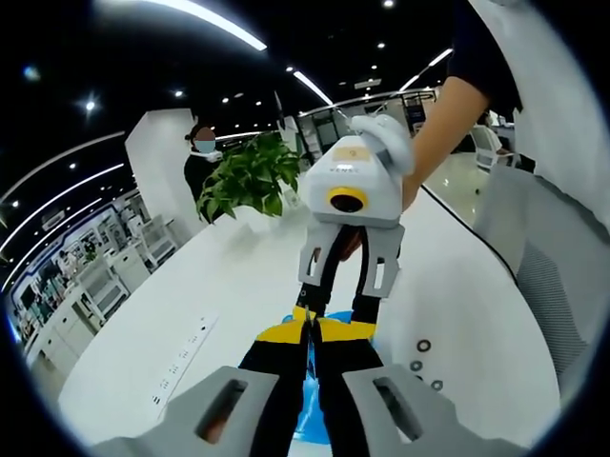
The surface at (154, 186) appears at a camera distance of 8.1ft.
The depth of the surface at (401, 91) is 14.6ft.
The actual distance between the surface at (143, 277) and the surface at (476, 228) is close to 9.2ft.
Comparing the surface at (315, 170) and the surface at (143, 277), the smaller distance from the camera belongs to the surface at (315, 170).
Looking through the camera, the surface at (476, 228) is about 1.1ft away.
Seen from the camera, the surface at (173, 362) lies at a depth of 0.8ft.
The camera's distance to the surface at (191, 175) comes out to 4.1ft.
